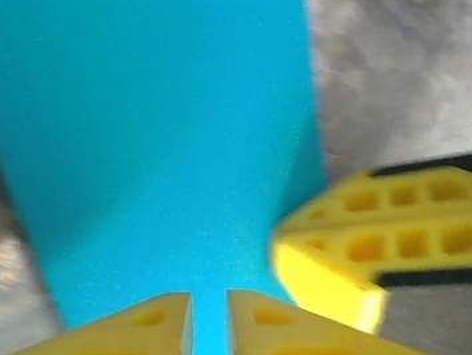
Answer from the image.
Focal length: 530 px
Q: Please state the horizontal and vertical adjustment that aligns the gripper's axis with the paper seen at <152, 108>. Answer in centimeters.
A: left: 1.2 cm / up: 2.2 cm
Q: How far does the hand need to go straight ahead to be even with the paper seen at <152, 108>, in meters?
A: 0.042 m
